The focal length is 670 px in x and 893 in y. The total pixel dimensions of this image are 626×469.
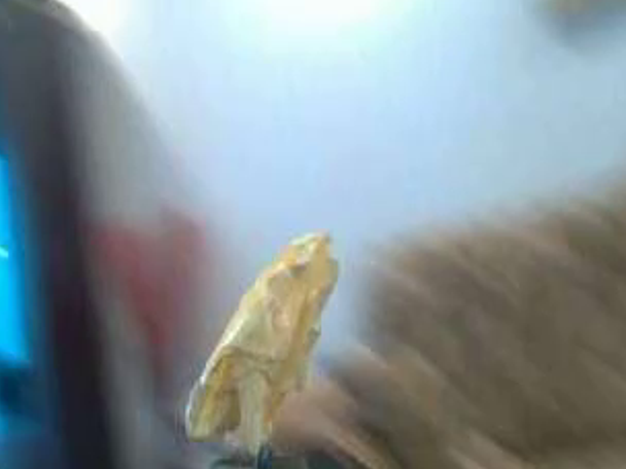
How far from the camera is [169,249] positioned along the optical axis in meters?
2.483

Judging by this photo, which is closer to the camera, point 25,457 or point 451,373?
point 451,373

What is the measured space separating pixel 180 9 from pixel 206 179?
0.516 m

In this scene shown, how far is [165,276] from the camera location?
8.063ft

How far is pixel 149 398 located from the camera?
235.2cm

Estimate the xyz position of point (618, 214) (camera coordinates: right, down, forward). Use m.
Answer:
(0.745, -0.035, 1.790)

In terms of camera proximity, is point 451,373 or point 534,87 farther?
point 534,87

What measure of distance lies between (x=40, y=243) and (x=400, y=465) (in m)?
1.614

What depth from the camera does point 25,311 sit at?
2.285m

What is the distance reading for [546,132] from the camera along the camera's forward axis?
82.64 inches

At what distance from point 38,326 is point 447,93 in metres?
1.547

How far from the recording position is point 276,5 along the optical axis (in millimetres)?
2415

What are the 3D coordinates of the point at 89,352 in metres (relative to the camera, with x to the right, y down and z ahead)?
(-0.903, 0.358, 2.603)

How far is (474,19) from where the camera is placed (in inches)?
85.71

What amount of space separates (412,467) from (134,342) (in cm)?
127.4

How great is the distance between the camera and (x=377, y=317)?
1927 millimetres

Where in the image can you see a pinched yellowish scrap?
[264,338]
